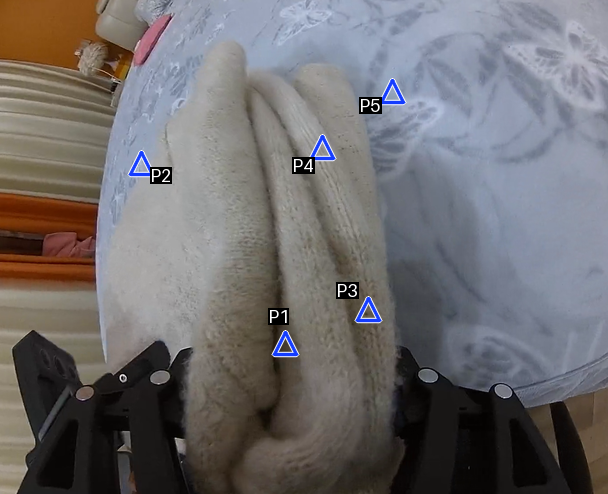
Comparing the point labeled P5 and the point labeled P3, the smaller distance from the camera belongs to the point labeled P3.
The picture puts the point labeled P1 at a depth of 8.1 centimeters.
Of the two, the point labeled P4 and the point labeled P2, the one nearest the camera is the point labeled P4.
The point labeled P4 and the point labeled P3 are 6.1 centimeters apart.
